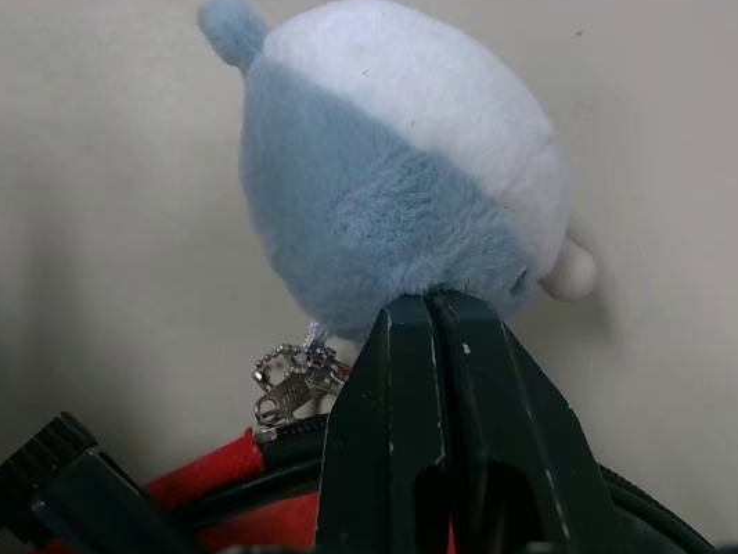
Prompt: nearer the camera? the surface at (330, 94) or the surface at (129, 226)
Response: The surface at (330, 94)

Prompt: Does the camera see the surface at (140, 308) from a shorter distance than the surface at (410, 219)? Return a boolean.
Response: False

Prompt: Compute the depth of the surface at (673, 353) in camera coordinates. Use cm.
Response: 15.1 cm

Prompt: Distance of the surface at (474, 258) from the lens? Use cm.
Response: 9.8 cm

Prompt: Distance of the surface at (395, 11) from the lens? Use cm.
Response: 10.1 cm

